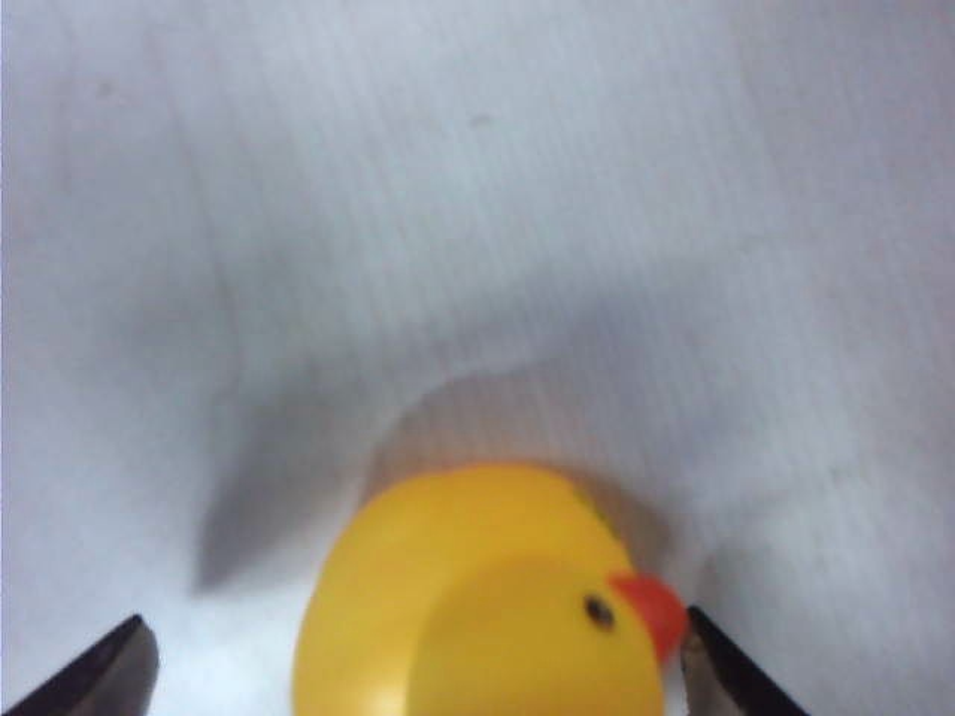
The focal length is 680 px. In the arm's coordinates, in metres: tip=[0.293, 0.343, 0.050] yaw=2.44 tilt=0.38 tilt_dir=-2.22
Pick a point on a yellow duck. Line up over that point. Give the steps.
Yellow duck: pixel (479, 592)
Where the gripper would land: (422, 619)
Offset right in the picture ≈ 0.008 m
Offset up in the picture ≈ 0.012 m
Picture right, in the arm's axes = (cos(yaw), sin(yaw)) = (cos(2.44), sin(2.44)) = (-0.764, 0.645)
Picture up, in the arm's axes = (-sin(yaw), cos(yaw)) = (-0.645, -0.764)
Move = offset right × picture right + offset up × picture up = 0.008 × (-0.764, 0.645) + 0.012 × (-0.645, -0.764) = (-0.014, -0.004) m
New position = tip + move = (0.293, 0.343) + (-0.014, -0.004) = (0.279, 0.339) m
Length of the move = √((-0.014)² + (-0.004)²) = 0.015 m
Lined up before the move (within 0.02 m)? 0.015 < 0.02, so yes
